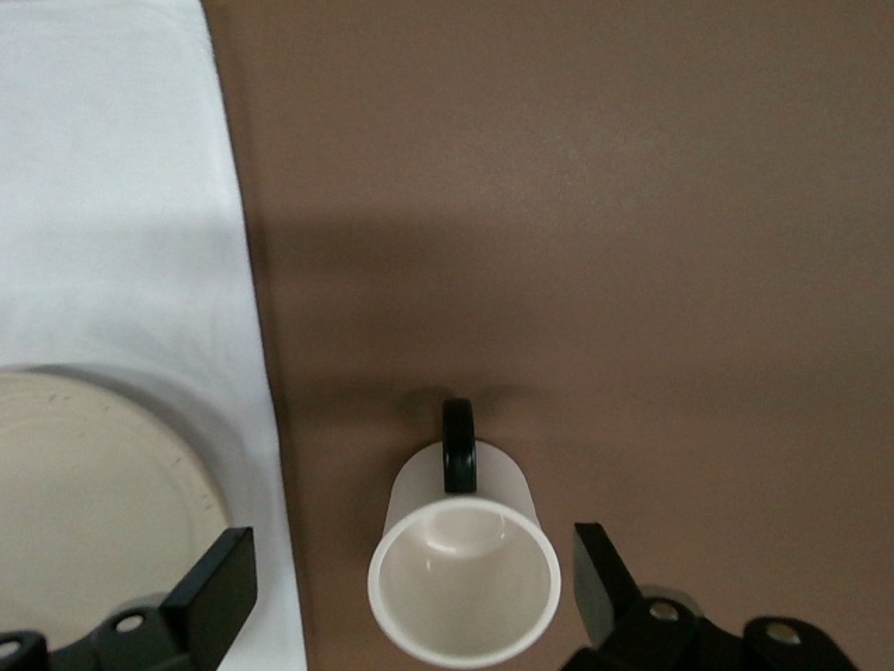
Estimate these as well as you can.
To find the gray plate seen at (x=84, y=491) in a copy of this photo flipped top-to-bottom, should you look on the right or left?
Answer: left
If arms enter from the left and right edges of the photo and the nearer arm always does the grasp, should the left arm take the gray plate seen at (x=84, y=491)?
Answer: yes
